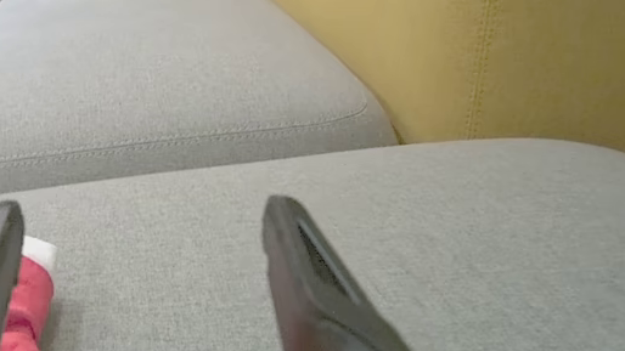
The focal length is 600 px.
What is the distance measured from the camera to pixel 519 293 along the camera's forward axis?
308mm

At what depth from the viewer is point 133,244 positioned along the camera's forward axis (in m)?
0.321

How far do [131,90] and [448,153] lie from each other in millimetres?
315

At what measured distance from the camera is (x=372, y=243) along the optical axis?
13.30 inches

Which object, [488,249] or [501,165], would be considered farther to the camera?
[501,165]

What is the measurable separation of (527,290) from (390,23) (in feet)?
1.396

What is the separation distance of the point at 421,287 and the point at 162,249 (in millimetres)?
129

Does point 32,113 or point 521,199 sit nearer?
point 521,199

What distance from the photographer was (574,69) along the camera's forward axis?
22.95 inches

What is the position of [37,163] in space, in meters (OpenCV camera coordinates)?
(-0.257, -0.011, 0.529)

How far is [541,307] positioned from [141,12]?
0.733 meters

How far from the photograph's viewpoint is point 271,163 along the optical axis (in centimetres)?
43.6

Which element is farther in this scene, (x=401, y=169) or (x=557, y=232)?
(x=401, y=169)

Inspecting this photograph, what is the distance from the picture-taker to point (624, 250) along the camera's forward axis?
1.148ft

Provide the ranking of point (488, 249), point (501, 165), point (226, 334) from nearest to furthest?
point (226, 334), point (488, 249), point (501, 165)

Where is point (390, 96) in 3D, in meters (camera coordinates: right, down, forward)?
(0.079, -0.084, 0.689)

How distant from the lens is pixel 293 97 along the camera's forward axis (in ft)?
2.039

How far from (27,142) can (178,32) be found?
0.297 m

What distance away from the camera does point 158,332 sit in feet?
0.848

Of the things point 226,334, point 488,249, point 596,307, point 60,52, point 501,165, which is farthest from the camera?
point 60,52

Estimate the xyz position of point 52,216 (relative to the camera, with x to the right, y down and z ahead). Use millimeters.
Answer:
(-158, 26, 349)

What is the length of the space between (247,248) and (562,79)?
0.373 m

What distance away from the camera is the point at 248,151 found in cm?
57.9
